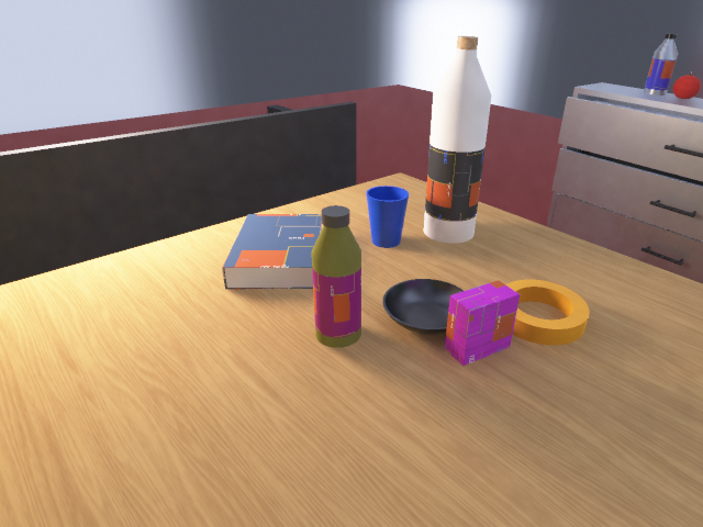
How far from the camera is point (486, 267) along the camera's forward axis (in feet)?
2.411

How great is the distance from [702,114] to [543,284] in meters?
1.027

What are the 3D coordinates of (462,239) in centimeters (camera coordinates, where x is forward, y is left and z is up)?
(80.7, -18.7, 4.0)

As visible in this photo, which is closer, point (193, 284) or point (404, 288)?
point (404, 288)

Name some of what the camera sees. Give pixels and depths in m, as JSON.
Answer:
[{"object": "bowl", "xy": [420, 304], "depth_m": 0.642}, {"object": "bottle", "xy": [336, 280], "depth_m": 0.529}, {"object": "book", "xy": [272, 253], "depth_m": 0.706}]

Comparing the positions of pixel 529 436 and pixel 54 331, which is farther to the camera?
pixel 54 331

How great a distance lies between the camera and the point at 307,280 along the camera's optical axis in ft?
2.241

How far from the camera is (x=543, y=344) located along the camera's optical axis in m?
0.570

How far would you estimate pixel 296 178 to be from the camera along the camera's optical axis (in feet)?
3.782

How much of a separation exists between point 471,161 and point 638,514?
513 mm

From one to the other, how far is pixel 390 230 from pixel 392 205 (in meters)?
0.044

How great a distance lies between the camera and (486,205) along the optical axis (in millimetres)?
948

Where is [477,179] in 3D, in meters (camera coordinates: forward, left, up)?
(0.765, -0.200, 0.134)

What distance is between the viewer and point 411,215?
90.6cm

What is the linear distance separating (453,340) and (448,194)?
0.299 meters

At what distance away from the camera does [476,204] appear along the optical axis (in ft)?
2.599

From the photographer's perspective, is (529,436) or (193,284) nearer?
(529,436)

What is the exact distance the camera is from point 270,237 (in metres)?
0.749
